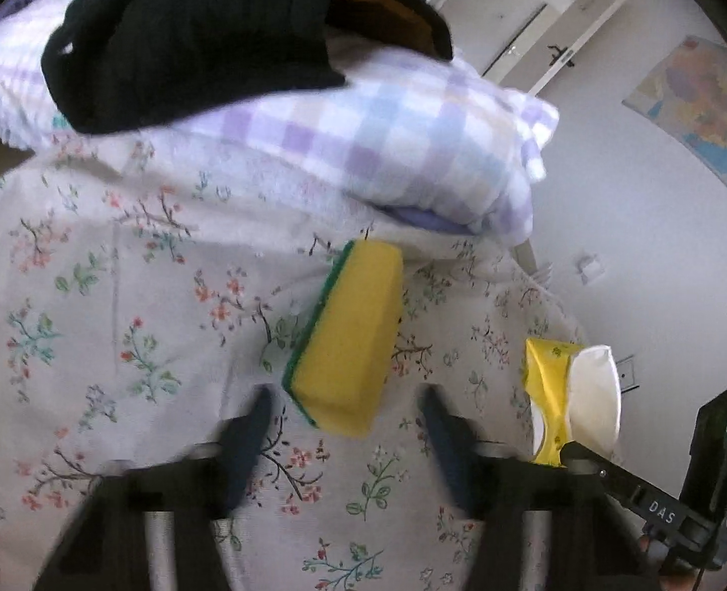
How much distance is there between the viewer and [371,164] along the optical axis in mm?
160

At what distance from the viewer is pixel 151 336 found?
133 mm

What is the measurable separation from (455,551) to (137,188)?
29.9cm

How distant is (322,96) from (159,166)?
105 millimetres

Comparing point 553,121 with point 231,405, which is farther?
point 553,121

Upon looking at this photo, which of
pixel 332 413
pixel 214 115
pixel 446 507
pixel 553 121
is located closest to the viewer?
pixel 332 413

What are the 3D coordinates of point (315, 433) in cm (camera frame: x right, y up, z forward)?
(-2.5, -7.3, 15.3)

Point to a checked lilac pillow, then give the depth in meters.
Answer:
[410, 139], 0.153 meters

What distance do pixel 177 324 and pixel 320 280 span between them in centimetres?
8.6

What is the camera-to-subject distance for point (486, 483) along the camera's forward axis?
0.198 ft

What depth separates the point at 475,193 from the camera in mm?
179

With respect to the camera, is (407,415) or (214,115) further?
(407,415)

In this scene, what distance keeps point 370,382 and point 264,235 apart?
0.097 m

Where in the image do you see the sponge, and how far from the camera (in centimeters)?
(349, 335), 12.5 centimeters

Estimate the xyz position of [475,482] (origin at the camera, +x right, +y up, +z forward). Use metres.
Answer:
(0.027, -0.044, 0.061)

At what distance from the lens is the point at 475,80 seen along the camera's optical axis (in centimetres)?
19.2

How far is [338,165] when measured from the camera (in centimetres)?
16.0

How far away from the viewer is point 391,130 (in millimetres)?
151

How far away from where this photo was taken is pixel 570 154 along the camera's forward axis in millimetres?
1185

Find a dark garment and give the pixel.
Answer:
(198,48)
